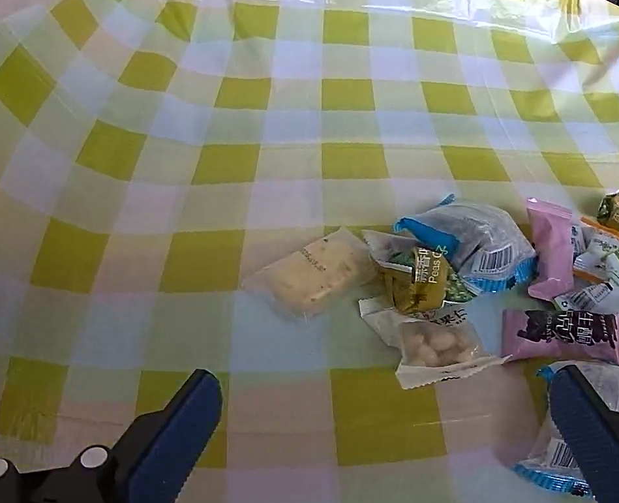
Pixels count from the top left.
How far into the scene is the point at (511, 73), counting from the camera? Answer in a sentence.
The depth of the point at (511, 73) is 428 millimetres.
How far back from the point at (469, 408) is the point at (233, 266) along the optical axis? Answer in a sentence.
Relative to the point at (469, 408), the point at (233, 266) is further back by 76 millimetres.
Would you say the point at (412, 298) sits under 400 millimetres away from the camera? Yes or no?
Yes.
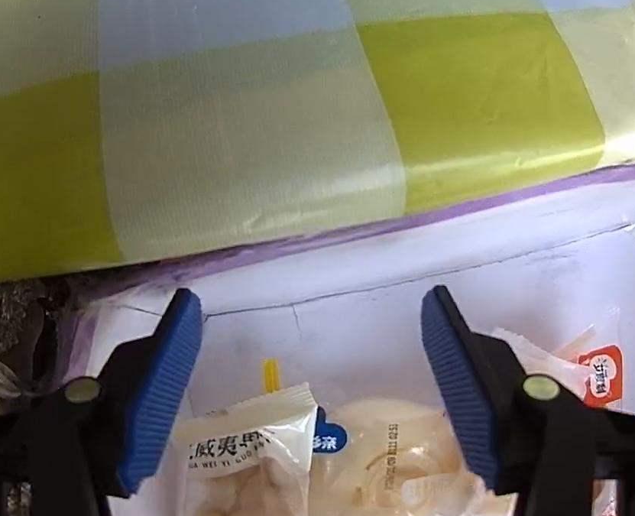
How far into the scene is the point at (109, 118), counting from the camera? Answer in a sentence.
The depth of the point at (109, 118) is 84 millimetres.
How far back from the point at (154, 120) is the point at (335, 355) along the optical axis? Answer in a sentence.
Relative to the point at (154, 120), the point at (335, 355) is further back by 115 millimetres.
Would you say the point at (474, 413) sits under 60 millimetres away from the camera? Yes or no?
No.
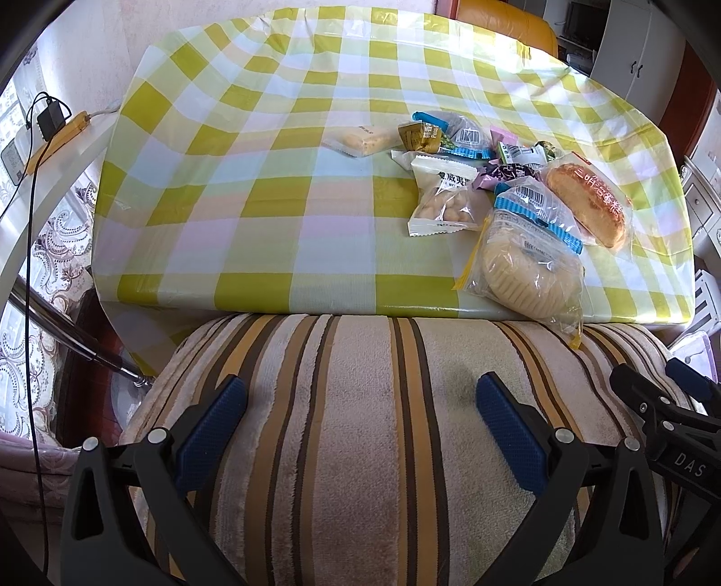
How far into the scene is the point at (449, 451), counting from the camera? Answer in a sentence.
The depth of the point at (449, 451) is 88 millimetres.
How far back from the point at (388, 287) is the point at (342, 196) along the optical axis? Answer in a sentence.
Relative to the point at (388, 287), the point at (342, 196) is further back by 43 millimetres.
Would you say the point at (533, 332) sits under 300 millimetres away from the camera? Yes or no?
Yes.
